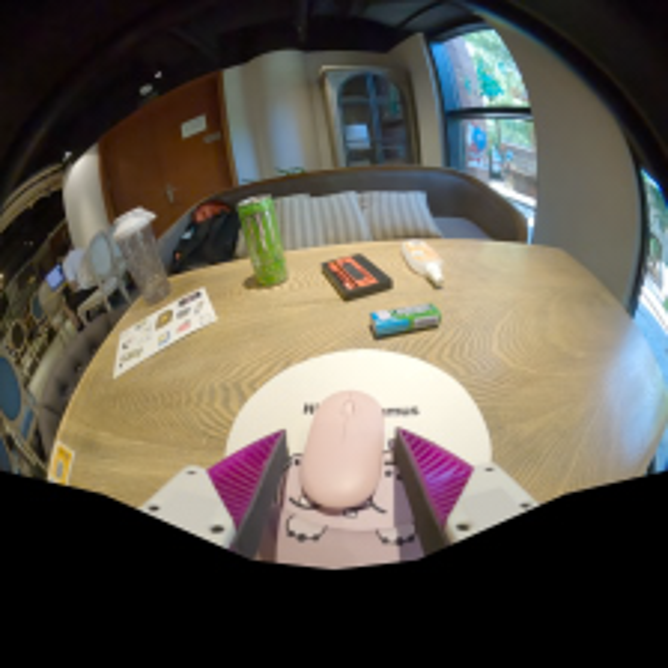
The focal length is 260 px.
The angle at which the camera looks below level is 40°.
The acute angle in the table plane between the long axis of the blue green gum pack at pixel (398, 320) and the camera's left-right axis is 7°.
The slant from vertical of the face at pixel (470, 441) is 89°.
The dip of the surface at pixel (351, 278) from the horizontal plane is 1°.
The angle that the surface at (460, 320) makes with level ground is 0°.
